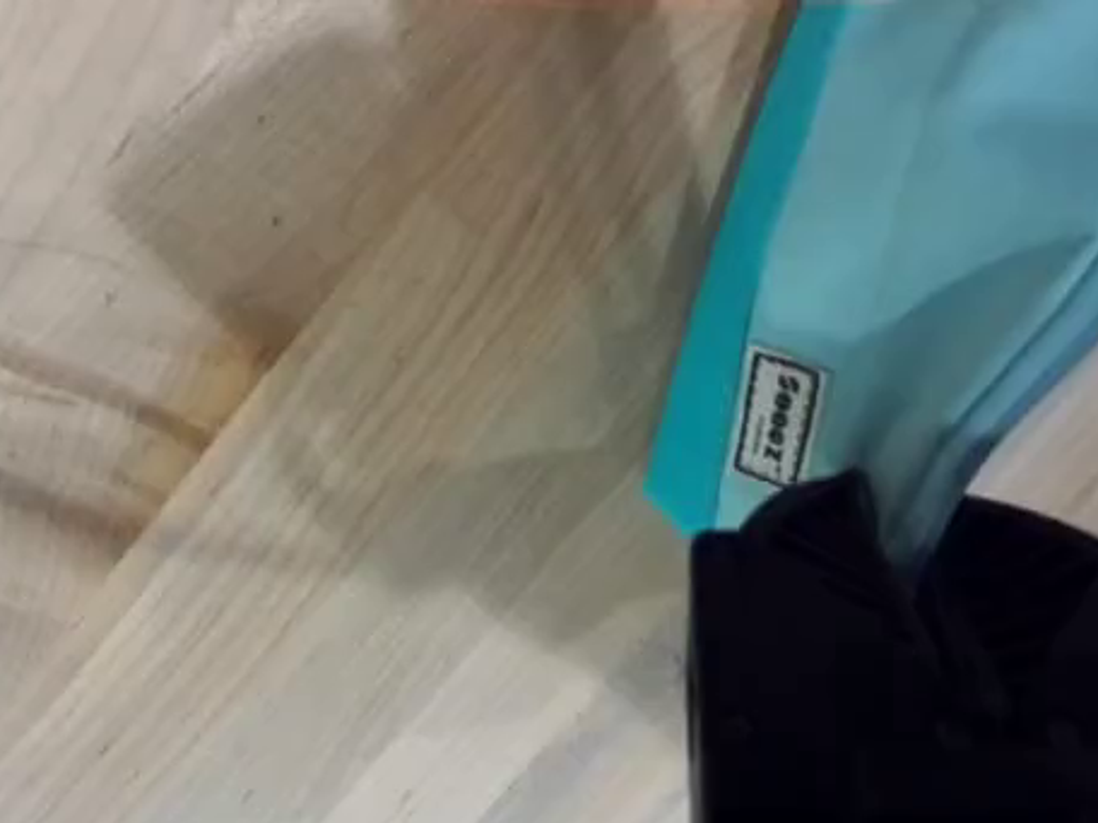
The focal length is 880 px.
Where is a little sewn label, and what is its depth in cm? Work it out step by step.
Pixel: (781, 422)
Opposite edges: (758, 481), (789, 359)
Size in the image = sqrt((789 - 758)^2 + (481 - 359)^2) = 126 px
Actual size ≈ 3.0 cm
Depth = focal length * actual size / size in the image = 880 * 3.0 / 126 = 21.0 cm
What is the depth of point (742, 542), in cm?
16.2
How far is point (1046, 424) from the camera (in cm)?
30.5
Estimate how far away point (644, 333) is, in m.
0.236
